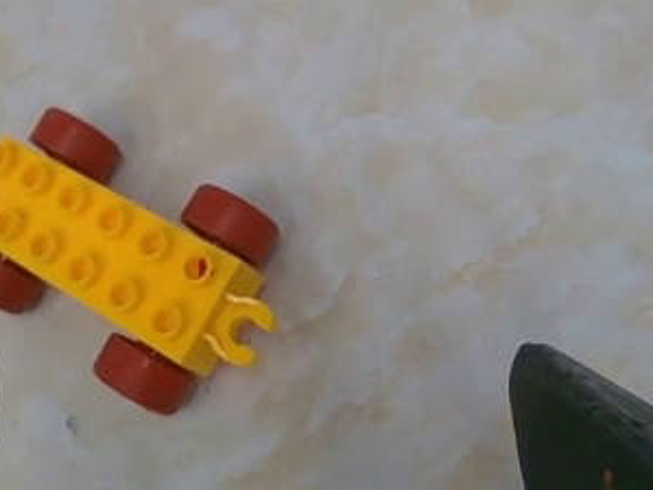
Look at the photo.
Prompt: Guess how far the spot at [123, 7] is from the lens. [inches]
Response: roughly 12.8 inches

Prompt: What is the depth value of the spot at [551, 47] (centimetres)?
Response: roughly 27.2 centimetres

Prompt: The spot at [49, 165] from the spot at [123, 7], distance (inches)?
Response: roughly 3.0 inches

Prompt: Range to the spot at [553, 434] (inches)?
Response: roughly 5.1 inches

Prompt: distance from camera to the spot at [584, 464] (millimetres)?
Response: roughly 118 millimetres

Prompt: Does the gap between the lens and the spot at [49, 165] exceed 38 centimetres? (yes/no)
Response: no

